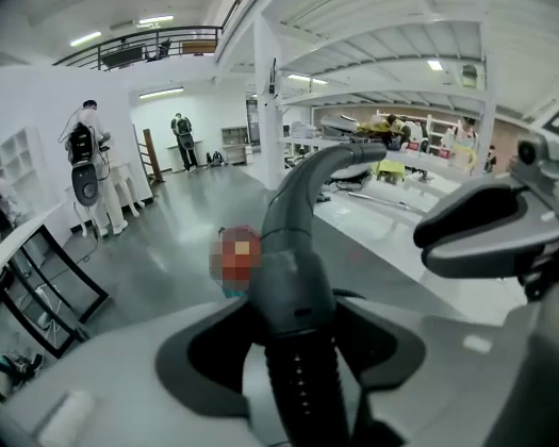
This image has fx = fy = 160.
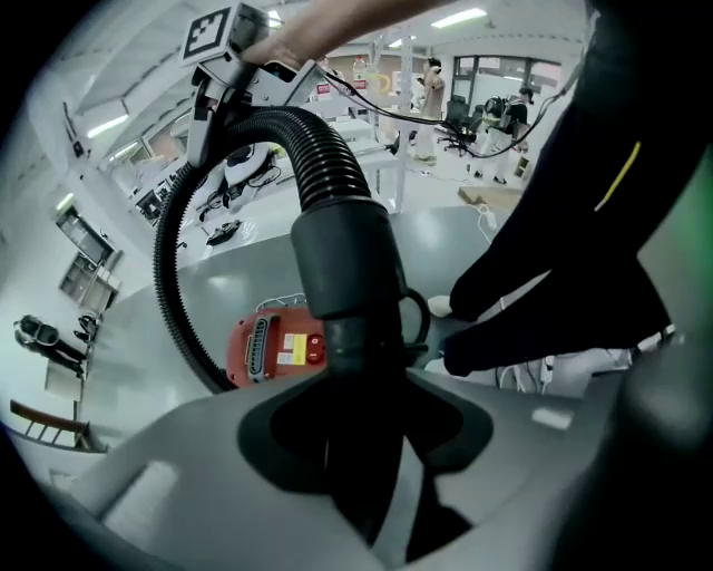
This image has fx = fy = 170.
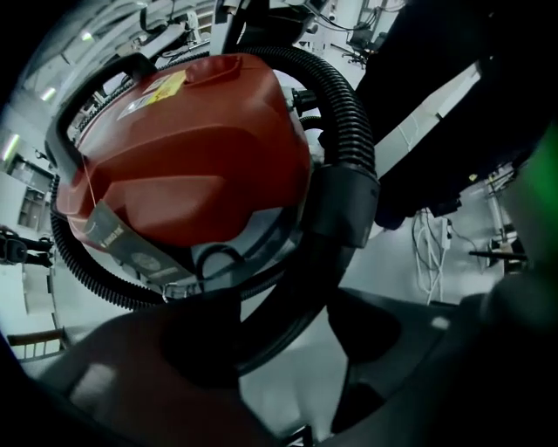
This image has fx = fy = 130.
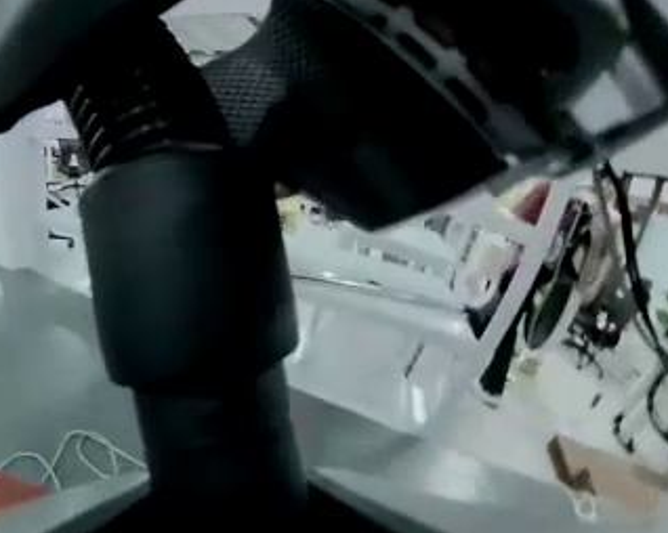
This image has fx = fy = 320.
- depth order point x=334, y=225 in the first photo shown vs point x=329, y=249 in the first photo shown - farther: point x=334, y=225 in the first photo shown
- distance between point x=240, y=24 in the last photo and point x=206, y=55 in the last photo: 2.0 ft
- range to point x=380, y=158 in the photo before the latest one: 1.7 ft
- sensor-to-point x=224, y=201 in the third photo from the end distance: 2.6 ft
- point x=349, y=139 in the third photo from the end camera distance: 3.9 ft
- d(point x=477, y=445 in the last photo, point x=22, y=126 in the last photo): 8.9 ft
